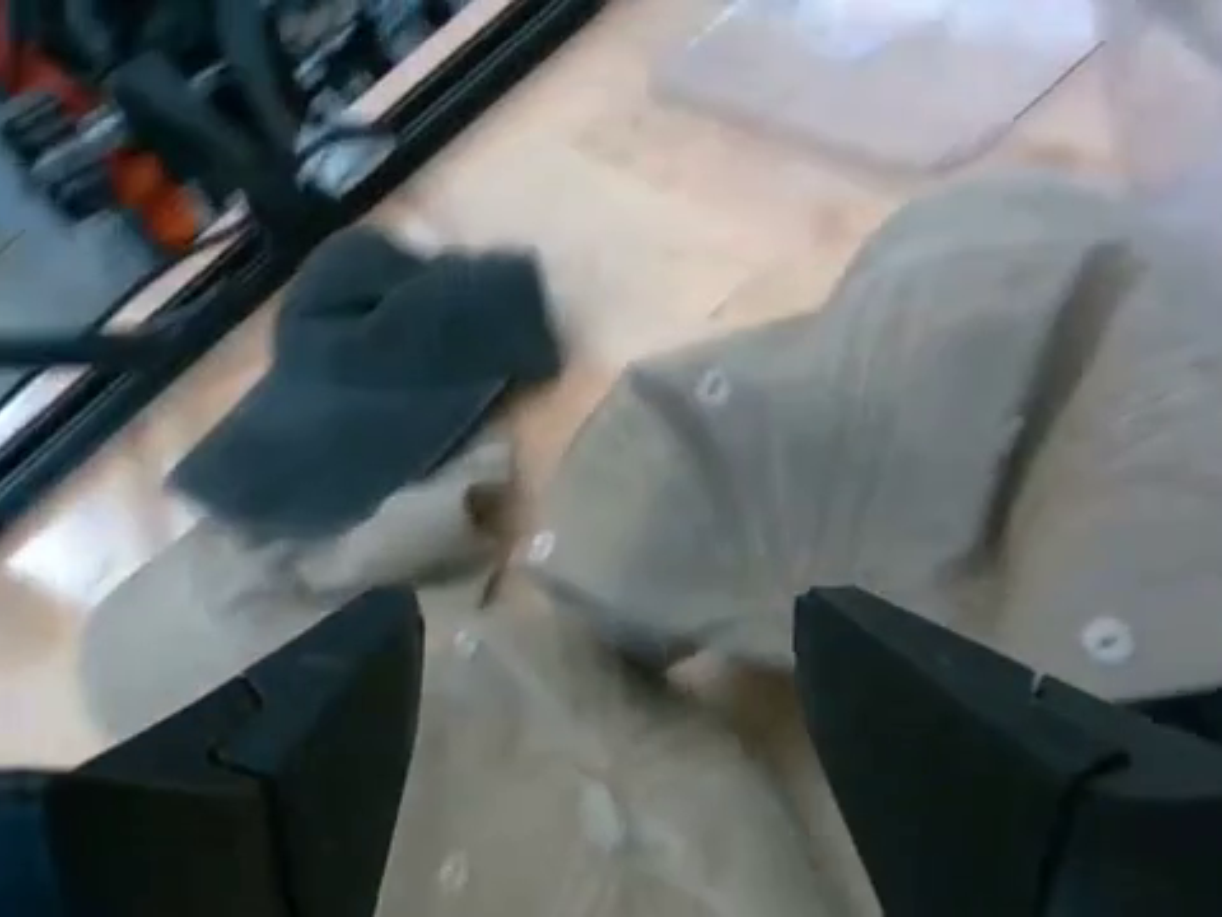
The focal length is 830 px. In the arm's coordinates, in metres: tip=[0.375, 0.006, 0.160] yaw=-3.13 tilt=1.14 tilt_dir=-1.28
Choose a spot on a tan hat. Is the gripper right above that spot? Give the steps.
Tan hat: at (1019, 444)
Where the gripper would land: (893, 881)
Gap right in the picture ≈ 0.063 m
Gap up in the picture ≈ 0.069 m
Picture right, in the arm's axes = (cos(yaw), sin(yaw)) = (cos(-3.13), sin(-3.13)) = (-1.000, -0.012)
Picture up, in the arm's axes = (-sin(yaw), cos(yaw)) = (0.012, -1.000)
Move = gap right · picture right + gap up · picture up = 0.063 · (-1.000, -0.012) + 0.069 · (0.012, -1.000) = (-0.062, -0.070) m
Goal = tip + move = (0.375, 0.006) + (-0.062, -0.070) = (0.313, -0.064) m
Length of the move = √((-0.062)² + (-0.070)²) = 0.094 m
Lined up (within 0.02 m)? 0.094 ≥ 0.02, so no
